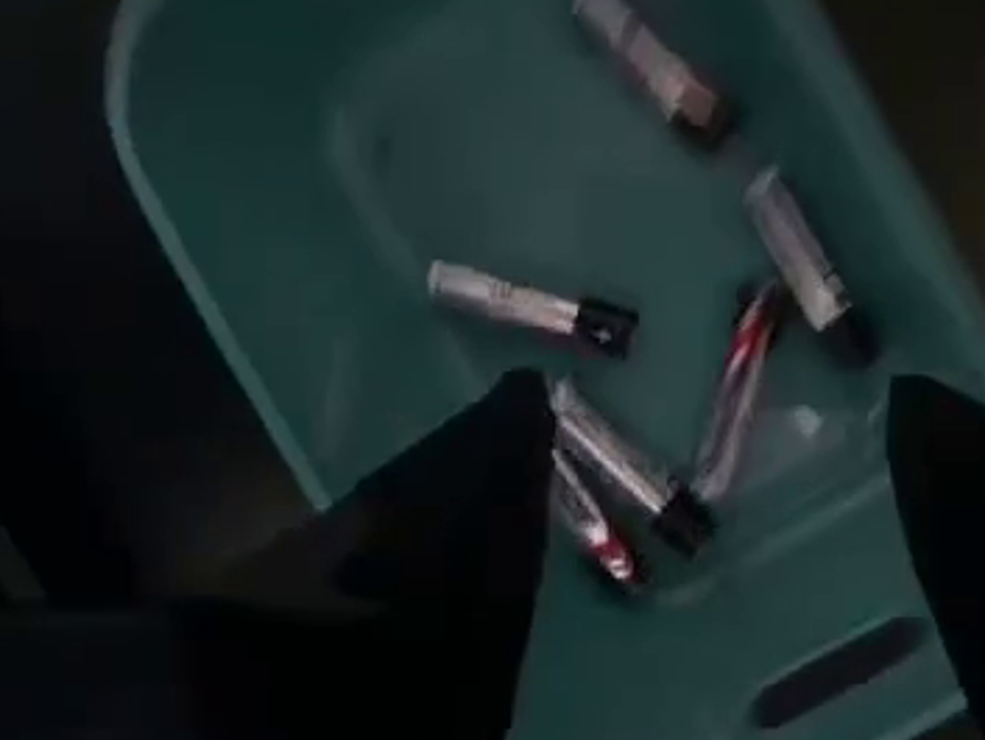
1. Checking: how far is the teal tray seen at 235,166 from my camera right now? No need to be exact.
approx. 6 in
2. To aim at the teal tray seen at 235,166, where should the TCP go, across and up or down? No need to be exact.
left 3 in; up 1 in
